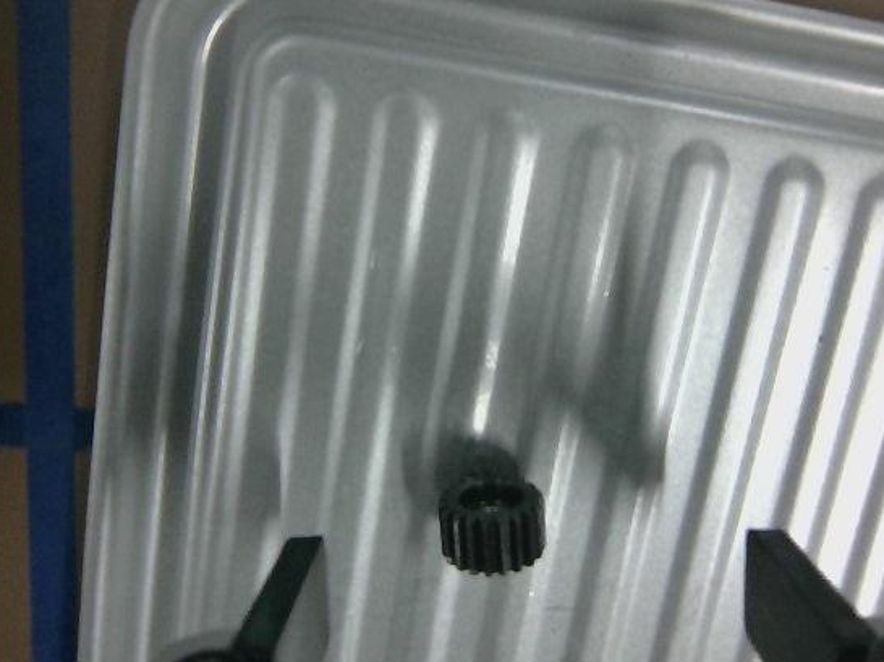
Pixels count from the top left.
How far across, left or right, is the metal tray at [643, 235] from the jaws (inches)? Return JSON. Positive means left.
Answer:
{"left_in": -0.9}
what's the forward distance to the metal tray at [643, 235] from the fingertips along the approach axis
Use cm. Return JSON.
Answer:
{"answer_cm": 0.9}
